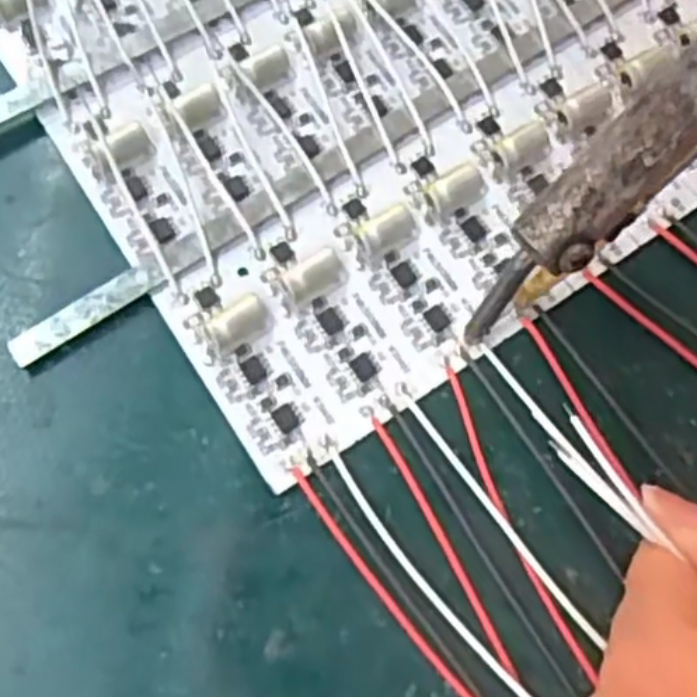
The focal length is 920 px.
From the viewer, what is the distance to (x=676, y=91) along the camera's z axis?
15.1 cm

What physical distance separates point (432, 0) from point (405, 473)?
4.29 inches

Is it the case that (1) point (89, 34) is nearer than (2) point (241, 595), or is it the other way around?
(2) point (241, 595)

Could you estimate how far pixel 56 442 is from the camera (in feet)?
0.591

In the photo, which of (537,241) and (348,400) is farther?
(348,400)

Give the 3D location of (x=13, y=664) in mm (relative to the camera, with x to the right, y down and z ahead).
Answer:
(-58, 53, 168)

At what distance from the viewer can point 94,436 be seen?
0.180 metres

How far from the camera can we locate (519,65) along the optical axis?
0.204 meters

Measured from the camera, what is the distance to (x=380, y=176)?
7.73 inches

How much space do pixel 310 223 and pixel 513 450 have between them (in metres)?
0.061

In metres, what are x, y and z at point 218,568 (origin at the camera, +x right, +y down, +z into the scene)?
(-0.024, 0.039, 0.174)

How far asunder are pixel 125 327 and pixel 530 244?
81mm

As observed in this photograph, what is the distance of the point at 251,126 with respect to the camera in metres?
0.199

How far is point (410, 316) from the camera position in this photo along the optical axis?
18.8 centimetres

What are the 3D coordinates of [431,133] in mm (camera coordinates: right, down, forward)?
(18, -48, 199)

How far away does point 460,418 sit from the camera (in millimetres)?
183

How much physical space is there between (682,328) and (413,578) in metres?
0.073

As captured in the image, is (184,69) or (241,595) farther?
(184,69)

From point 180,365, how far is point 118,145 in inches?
1.93

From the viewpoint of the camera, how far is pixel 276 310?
0.614ft
